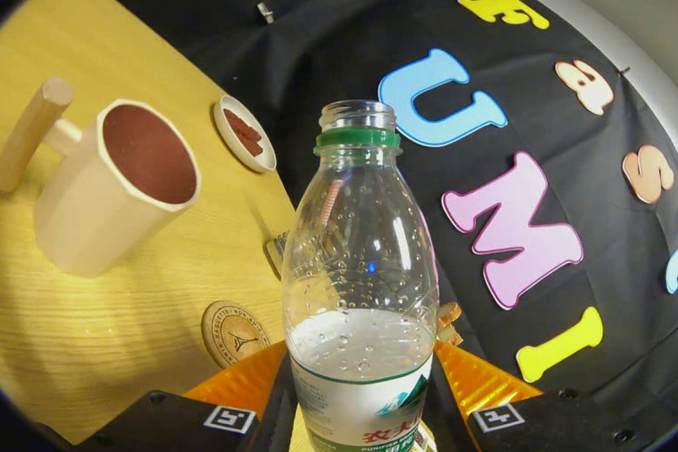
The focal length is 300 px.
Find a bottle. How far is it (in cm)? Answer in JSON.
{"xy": [361, 243], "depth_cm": 9.1}
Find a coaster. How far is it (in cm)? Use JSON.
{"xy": [233, 333], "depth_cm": 23.5}
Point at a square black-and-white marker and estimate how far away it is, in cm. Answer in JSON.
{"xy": [229, 419], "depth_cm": 6.0}
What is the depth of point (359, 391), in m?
0.09
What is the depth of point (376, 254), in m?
0.09
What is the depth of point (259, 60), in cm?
82.6
